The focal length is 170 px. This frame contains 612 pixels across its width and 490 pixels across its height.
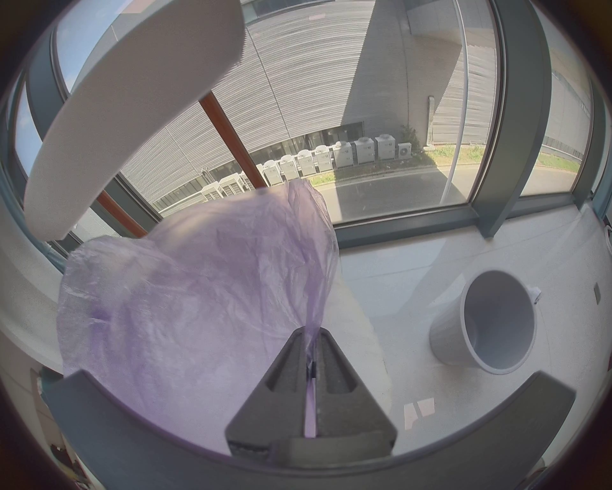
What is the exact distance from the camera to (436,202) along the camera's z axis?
551 millimetres

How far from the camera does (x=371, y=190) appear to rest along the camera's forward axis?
1.809ft

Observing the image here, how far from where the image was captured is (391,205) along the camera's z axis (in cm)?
59.0

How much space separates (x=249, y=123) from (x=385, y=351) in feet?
2.553

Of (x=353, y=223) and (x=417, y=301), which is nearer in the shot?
(x=417, y=301)

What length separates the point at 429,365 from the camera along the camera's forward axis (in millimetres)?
339

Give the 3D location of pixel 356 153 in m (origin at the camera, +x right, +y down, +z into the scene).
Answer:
(0.151, -0.277, 0.454)

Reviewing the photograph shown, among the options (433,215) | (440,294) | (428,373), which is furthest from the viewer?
(433,215)

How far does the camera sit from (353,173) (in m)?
0.507

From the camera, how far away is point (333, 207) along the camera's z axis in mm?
618

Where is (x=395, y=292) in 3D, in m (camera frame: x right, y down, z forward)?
(0.297, 0.158, 0.499)

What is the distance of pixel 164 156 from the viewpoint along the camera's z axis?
46.4 cm

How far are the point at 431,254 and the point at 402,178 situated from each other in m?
0.299

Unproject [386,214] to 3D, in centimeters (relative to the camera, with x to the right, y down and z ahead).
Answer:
(32.1, -12.1, 62.2)

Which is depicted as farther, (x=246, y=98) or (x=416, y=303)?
(x=416, y=303)

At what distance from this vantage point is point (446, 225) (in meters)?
0.530

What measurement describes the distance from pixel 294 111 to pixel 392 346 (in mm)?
724

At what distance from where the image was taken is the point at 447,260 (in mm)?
493

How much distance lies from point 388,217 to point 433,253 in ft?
0.731

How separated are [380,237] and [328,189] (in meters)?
0.261

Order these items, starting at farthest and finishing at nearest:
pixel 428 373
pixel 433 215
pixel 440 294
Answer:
pixel 433 215, pixel 440 294, pixel 428 373

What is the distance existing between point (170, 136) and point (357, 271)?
33.90 inches
